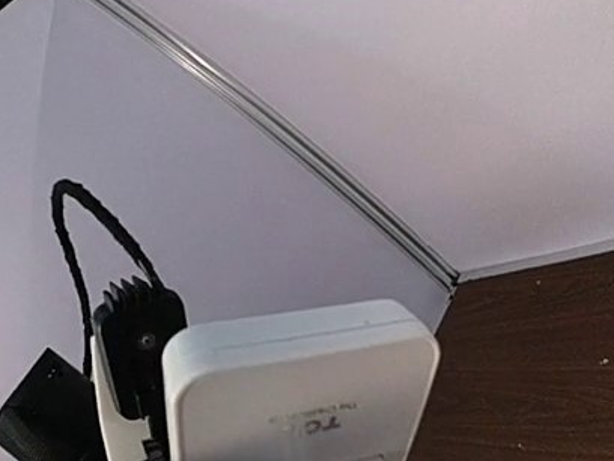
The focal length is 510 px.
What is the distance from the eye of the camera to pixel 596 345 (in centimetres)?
54.9

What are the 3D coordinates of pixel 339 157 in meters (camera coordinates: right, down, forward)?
(0.057, -0.126, 0.880)

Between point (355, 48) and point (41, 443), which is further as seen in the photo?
point (355, 48)

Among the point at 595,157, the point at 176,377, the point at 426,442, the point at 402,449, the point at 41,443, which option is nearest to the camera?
the point at 176,377

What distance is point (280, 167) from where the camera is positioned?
0.87m

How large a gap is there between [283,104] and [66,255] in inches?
16.78

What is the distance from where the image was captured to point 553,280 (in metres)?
0.70

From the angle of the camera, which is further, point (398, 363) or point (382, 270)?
point (382, 270)

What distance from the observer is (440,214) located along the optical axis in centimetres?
85.1

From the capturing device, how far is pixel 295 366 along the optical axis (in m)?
0.09

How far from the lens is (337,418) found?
9.5cm

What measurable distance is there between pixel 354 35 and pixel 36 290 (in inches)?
22.03

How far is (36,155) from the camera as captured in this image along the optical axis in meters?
0.69

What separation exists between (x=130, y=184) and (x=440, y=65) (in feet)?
1.57

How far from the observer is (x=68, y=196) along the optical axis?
69.3cm

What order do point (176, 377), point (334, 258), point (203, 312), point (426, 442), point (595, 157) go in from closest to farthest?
point (176, 377)
point (595, 157)
point (426, 442)
point (203, 312)
point (334, 258)

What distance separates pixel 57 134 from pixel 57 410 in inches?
23.12

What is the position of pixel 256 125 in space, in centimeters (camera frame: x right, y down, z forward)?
(-8.5, -18.0, 86.6)

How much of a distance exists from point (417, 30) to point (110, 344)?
0.54 metres

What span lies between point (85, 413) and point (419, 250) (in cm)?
77.2

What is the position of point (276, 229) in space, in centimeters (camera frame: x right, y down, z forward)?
(-5.1, -0.1, 83.8)

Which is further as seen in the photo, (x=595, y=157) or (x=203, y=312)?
(x=203, y=312)

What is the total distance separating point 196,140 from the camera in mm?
810
